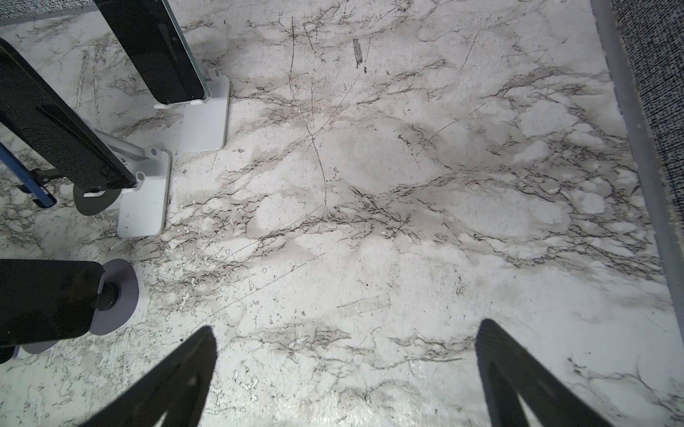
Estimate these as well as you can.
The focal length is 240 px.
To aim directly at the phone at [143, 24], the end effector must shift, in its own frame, up.
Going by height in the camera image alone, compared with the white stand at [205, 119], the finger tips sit lower.
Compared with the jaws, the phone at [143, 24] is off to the left.
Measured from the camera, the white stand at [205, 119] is 33.7cm away.
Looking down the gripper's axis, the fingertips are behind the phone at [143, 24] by 23.5cm.
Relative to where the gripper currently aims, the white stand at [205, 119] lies 17.5cm left and 3.7cm up.
